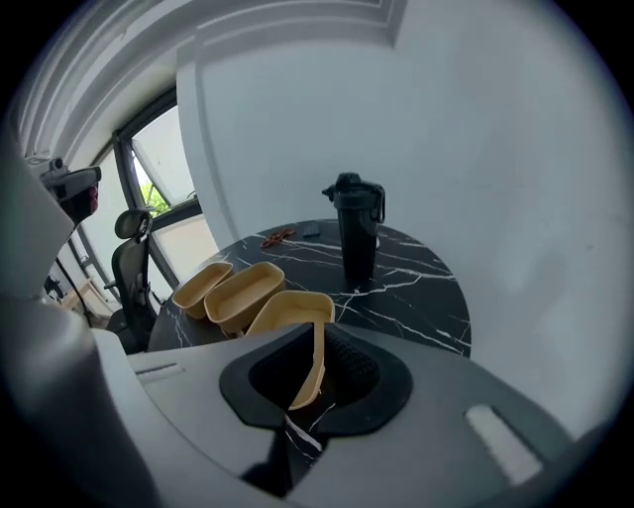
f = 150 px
From the black bottle near column 357, row 229 to pixel column 377, row 206 it is 0.055 m.
In camera coordinates, the black bottle near column 357, row 229 has a depth of 0.266 m.
Seen from the camera, pixel column 401, row 247 lies at a depth of 0.400 m.
